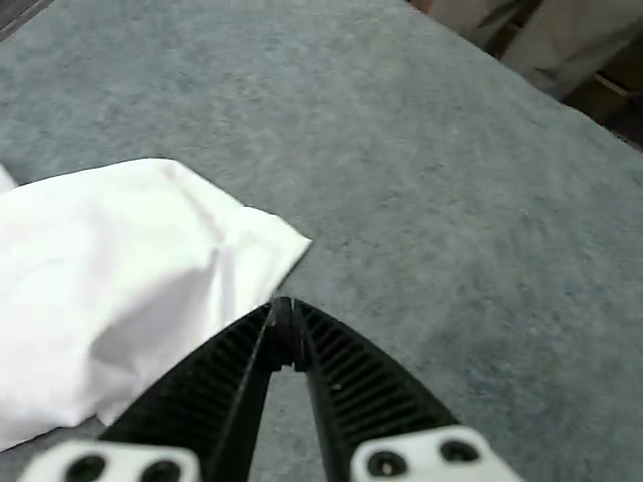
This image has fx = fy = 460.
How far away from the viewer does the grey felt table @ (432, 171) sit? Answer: approximately 315 mm
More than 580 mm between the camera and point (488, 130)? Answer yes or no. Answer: no
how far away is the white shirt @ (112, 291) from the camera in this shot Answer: approximately 287 mm
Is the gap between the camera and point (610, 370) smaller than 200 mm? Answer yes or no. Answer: no
